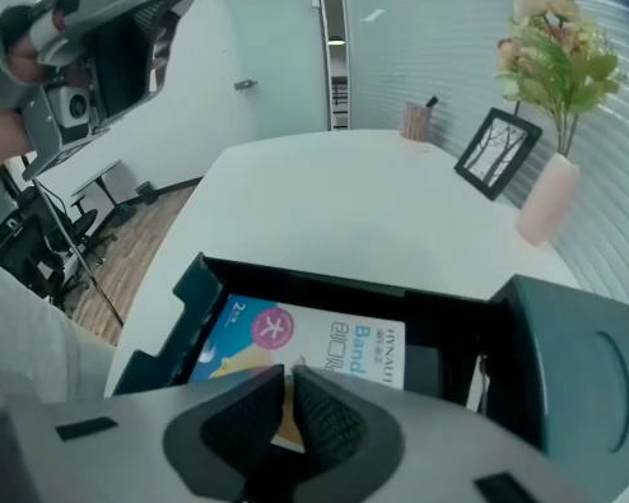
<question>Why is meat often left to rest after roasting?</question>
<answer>Resting helps the meat hold on to its juices when it is cut.</answer>
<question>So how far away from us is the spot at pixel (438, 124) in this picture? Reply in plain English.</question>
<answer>I'd say 0.461 m.</answer>
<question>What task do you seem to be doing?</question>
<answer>handling a box of bandages</answer>
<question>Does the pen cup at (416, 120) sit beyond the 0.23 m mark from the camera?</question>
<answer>Yes.</answer>
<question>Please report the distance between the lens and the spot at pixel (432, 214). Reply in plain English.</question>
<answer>Depth: 0.252 m.</answer>
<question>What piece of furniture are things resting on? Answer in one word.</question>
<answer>Table</answer>
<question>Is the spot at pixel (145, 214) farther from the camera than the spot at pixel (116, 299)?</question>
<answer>Yes.</answer>
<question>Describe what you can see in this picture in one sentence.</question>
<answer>A gripper is over an open dark green container holding a box of bandages on a white table, with a picture frame, a vase of flowers and a pen cup further back.</answer>
